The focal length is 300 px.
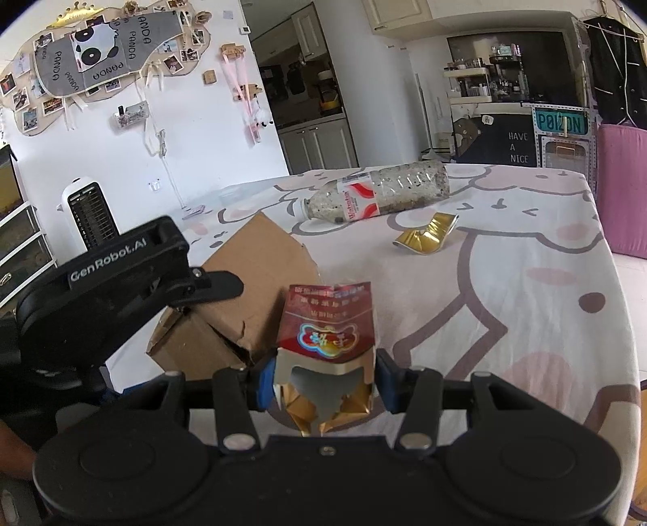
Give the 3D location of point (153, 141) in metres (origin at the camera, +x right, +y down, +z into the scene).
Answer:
(-0.677, -0.534, 0.920)

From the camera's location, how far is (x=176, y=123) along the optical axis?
0.969 m

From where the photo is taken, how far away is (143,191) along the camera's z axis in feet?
3.095

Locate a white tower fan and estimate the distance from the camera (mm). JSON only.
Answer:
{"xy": [87, 210], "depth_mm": 435}

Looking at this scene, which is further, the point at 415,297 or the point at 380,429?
the point at 415,297

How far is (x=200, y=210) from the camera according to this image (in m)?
0.883

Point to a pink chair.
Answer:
(622, 186)

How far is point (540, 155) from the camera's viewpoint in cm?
143.9

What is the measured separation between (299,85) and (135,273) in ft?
11.151

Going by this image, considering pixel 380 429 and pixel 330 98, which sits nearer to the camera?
pixel 380 429

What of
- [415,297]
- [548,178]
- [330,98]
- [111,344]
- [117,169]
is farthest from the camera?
[330,98]

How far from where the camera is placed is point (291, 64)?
2622 millimetres

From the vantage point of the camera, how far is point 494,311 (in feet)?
0.649

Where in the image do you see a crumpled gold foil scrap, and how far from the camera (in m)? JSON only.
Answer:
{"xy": [426, 234], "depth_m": 0.293}

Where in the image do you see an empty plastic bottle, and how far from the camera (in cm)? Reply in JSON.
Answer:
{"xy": [380, 192], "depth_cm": 39.3}

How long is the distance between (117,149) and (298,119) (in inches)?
91.99

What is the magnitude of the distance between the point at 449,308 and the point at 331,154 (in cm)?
256.6

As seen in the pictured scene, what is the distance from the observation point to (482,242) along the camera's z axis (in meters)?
0.286

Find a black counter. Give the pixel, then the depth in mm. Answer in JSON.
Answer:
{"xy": [517, 137], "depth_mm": 1536}

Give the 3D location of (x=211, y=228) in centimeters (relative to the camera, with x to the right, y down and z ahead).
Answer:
(-24.7, -10.9, 58.8)

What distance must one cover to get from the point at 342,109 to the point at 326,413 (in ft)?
8.393

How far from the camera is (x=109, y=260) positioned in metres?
0.092

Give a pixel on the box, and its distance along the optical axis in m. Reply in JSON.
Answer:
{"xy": [269, 276], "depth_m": 0.204}
